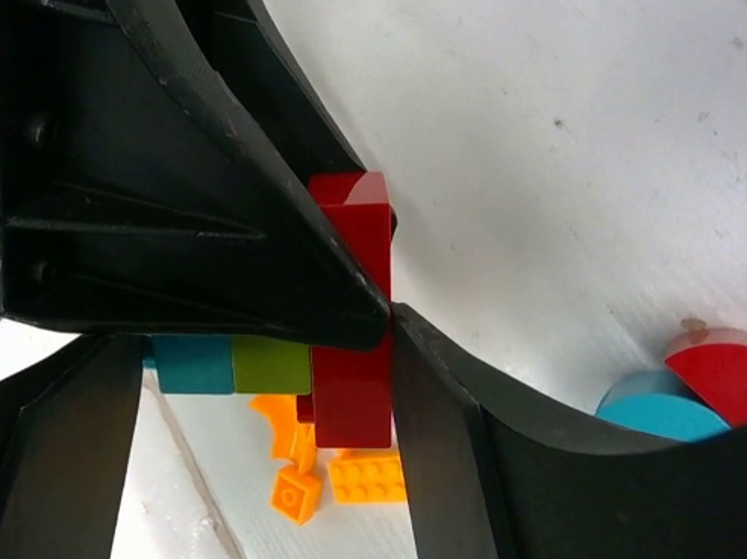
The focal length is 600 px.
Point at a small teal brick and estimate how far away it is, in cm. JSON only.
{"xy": [196, 365], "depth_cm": 14.3}
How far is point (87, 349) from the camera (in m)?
0.114
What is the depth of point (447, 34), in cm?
20.8
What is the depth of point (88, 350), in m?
0.113
